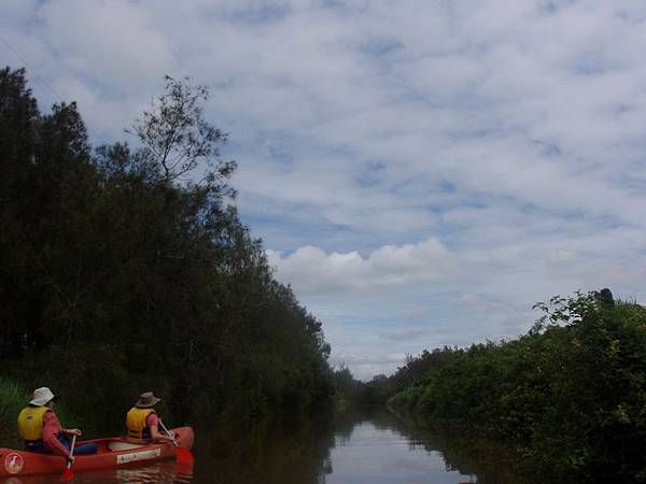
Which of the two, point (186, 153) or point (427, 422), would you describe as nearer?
point (186, 153)

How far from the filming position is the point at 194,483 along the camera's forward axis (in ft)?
37.8

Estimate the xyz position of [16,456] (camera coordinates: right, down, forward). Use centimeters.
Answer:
(-532, 373, 1133)

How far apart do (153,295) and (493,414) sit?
13.4 meters

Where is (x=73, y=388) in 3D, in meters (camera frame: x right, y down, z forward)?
(-7.54, 4.45, 19.72)

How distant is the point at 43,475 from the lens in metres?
11.8

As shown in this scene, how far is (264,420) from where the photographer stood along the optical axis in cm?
4247

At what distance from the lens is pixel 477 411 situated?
72.2ft

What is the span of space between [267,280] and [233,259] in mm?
12477

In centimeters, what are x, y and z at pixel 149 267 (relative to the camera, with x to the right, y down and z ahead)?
(-666, 97, 2495)

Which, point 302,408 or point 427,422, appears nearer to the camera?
point 427,422

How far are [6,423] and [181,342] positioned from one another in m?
12.9

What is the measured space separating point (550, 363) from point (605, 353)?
4.37 feet

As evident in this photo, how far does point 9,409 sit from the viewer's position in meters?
14.2

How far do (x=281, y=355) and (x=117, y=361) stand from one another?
19.3 meters

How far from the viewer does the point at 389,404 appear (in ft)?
242

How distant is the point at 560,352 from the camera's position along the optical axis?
32.9ft

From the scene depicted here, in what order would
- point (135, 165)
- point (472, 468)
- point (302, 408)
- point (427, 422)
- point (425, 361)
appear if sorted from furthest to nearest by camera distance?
point (425, 361) → point (302, 408) → point (427, 422) → point (135, 165) → point (472, 468)

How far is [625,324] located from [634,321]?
0.73ft

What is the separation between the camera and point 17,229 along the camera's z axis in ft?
66.5

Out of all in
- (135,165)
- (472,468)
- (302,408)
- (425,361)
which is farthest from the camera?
(425,361)

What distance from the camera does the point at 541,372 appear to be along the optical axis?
41.5 ft
